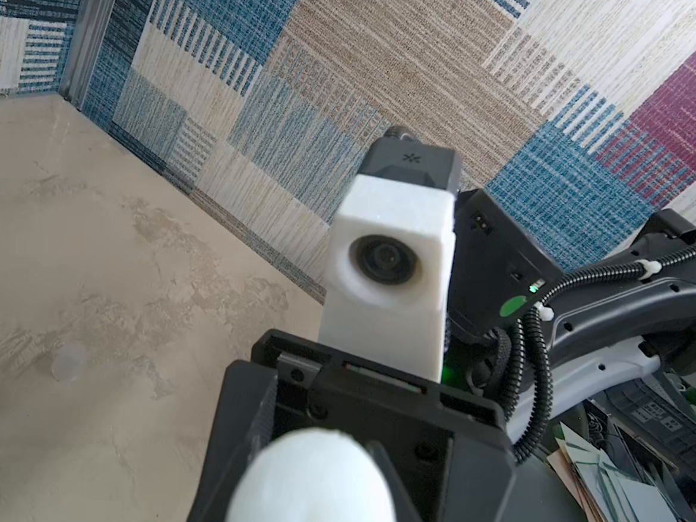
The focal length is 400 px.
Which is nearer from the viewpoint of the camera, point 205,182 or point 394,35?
point 394,35

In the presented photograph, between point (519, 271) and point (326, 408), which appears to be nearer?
point (326, 408)

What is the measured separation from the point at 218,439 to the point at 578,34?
0.639 meters

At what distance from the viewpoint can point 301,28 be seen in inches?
23.61

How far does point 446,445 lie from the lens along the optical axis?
0.459 feet

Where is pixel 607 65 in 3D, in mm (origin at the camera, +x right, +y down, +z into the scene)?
(344, -247, 558)

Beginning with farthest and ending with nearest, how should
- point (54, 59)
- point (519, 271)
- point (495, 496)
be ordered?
point (54, 59), point (519, 271), point (495, 496)

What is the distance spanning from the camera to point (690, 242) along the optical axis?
383 mm

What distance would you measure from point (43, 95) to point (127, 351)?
48.9 centimetres

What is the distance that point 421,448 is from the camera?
14.8cm

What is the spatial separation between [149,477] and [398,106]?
55.4cm

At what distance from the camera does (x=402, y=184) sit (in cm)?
12.1

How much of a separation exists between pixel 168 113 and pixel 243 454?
73.9 cm

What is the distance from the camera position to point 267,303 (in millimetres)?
633

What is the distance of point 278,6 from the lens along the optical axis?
23.33 inches

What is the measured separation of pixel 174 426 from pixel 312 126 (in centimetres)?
46.5

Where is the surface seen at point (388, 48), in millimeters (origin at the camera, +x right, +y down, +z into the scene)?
(57, -299, 592)

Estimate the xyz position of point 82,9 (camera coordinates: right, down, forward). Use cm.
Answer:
(-45.4, -40.3, 62.0)

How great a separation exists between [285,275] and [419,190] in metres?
0.669

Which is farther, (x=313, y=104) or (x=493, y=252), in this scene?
(x=313, y=104)

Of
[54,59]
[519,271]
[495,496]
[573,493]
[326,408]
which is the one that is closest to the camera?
[495,496]

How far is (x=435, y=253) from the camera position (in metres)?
0.120

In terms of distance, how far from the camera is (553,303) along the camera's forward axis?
0.322m
